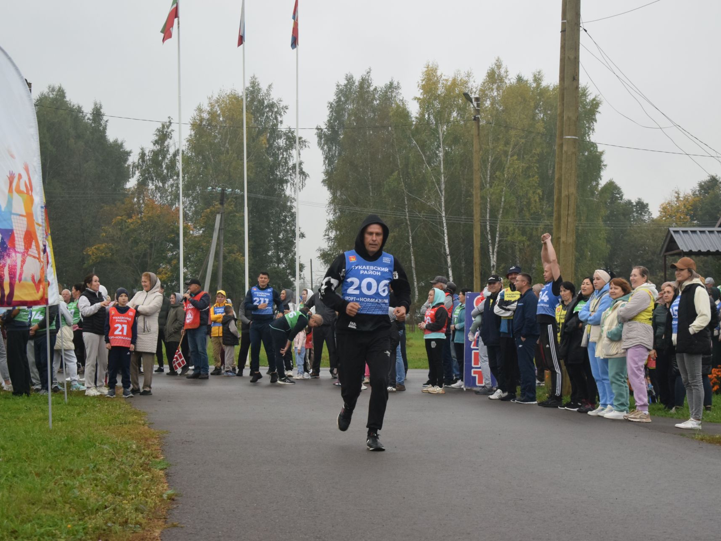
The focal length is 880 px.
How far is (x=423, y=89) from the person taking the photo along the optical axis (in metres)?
54.4

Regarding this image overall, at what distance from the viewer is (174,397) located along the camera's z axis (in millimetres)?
14184

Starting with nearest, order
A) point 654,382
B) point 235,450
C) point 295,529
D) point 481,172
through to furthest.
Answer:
point 295,529, point 235,450, point 654,382, point 481,172

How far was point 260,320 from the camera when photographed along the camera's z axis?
58.5 ft

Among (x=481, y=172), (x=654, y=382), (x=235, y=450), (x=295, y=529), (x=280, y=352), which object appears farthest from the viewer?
(x=481, y=172)

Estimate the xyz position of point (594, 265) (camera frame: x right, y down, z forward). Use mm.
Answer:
(15973, -375, 59657)

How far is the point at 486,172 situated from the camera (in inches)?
2144

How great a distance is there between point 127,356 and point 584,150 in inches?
1868

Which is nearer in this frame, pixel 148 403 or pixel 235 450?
pixel 235 450

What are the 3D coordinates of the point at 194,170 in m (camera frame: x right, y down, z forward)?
(-11.71, -7.04, 61.89)

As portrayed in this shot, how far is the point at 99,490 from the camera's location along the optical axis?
6.01m

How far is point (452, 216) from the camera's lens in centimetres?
5638

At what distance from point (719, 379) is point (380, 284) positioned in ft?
29.2

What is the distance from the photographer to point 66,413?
11.0 m

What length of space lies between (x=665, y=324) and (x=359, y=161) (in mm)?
46976

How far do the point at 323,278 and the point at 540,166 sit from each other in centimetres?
5006

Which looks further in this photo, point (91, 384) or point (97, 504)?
point (91, 384)

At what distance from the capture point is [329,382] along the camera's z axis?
17971 millimetres

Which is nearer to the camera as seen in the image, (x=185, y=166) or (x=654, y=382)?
(x=654, y=382)

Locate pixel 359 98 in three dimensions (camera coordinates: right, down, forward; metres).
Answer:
(-0.07, -12.00, 60.97)

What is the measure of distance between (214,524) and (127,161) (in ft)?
242

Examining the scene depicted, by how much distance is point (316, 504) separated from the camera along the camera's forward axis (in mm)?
5872

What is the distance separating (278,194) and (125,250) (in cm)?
1250
